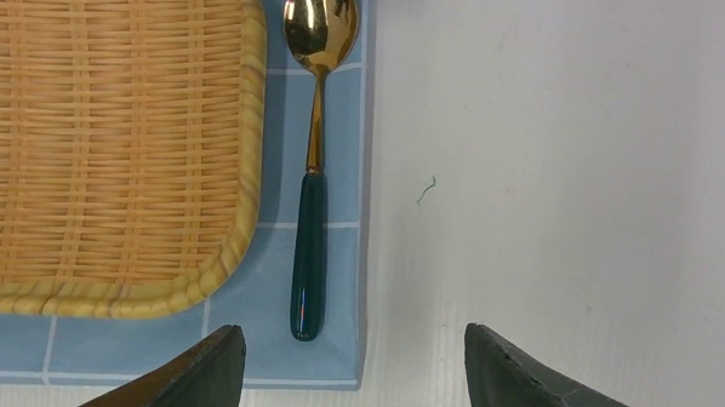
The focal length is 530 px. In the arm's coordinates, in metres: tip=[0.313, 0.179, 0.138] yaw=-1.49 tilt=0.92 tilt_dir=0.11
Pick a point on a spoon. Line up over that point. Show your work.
Spoon: at (319, 13)
Going straight down, the gripper lands at: (362, 315)
Error right in the image ≈ -0.021 m
Error up in the image ≈ 0.147 m
Image right, in the arm's axes = (cos(yaw), sin(yaw)) = (cos(-1.49), sin(-1.49)) = (0.081, -0.997)
Image up, in the arm's axes = (-sin(yaw), cos(yaw)) = (0.997, 0.081)
Move = error right × image right + error up × image up = -0.021 × (0.081, -0.997) + 0.147 × (0.997, 0.081) = (0.145, 0.033) m
Target = tip + move = (0.313, 0.179) + (0.145, 0.033) = (0.458, 0.212) m
Distance to move = √(0.145² + 0.033²) = 0.149 m
Lined up before moving (within 0.02 m)? 0.149 ≥ 0.02, so no
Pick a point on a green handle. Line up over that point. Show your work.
Green handle: at (312, 242)
Going straight down, the gripper lands at: (362, 315)
Error right in the image ≈ -0.025 m
Error up in the image ≈ 0.036 m
Image right, in the arm's axes = (cos(yaw), sin(yaw)) = (cos(-1.49), sin(-1.49)) = (0.081, -0.997)
Image up, in the arm's axes = (-sin(yaw), cos(yaw)) = (0.997, 0.081)
Move = error right × image right + error up × image up = -0.025 × (0.081, -0.997) + 0.036 × (0.997, 0.081) = (0.034, 0.028) m
Target = tip + move = (0.313, 0.179) + (0.034, 0.028) = (0.347, 0.207) m
Distance to move = √(0.034² + 0.028²) = 0.044 m
Lined up before moving (within 0.02 m)? 0.044 ≥ 0.02, so no
